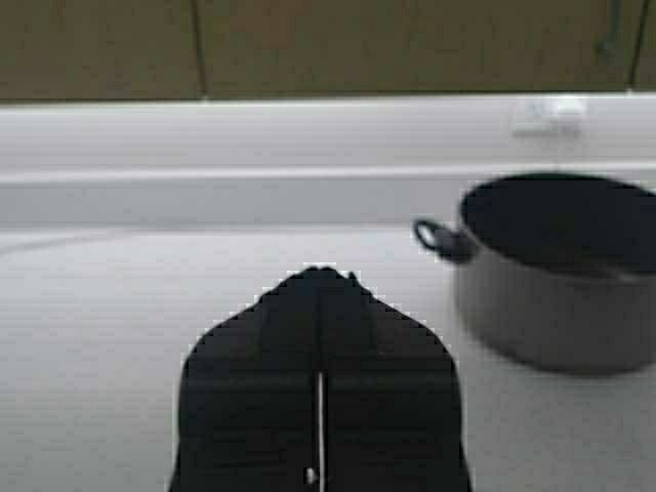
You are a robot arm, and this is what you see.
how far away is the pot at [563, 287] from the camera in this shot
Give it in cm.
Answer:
Around 69.1 centimetres.
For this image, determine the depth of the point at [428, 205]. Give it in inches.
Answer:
41.6 inches.
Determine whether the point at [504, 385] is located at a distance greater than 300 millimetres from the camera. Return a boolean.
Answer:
true
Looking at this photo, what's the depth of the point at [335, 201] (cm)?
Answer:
Its depth is about 104.7 centimetres.
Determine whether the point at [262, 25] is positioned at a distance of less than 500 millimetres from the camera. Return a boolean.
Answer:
false
